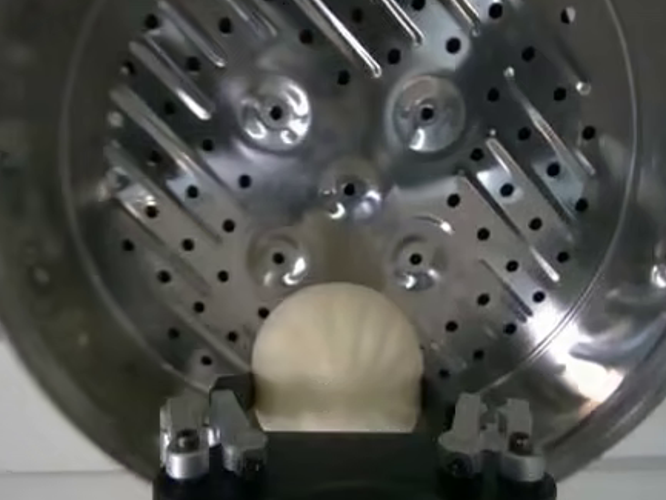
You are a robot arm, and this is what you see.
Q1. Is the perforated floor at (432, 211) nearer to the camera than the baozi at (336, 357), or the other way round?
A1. Closer: the baozi

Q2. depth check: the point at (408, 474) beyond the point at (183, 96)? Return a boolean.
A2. false

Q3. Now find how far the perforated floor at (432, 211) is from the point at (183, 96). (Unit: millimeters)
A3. It comes to 134 mm.

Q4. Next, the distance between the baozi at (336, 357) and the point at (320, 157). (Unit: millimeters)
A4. roughly 98 mm

